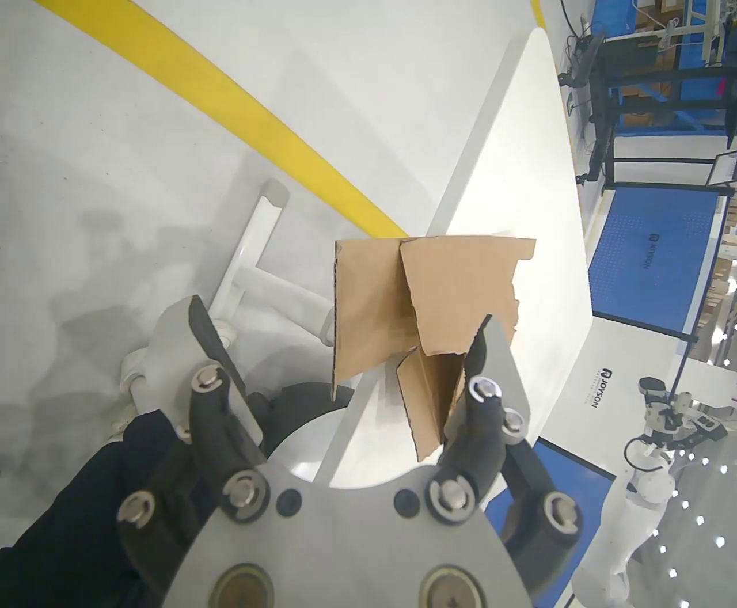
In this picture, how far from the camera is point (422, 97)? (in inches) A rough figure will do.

36

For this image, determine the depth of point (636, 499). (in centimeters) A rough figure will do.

57

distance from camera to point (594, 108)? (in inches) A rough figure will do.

74

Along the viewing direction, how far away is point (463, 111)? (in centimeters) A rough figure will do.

108

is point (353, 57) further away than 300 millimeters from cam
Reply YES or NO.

YES

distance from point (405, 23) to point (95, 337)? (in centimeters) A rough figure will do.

120

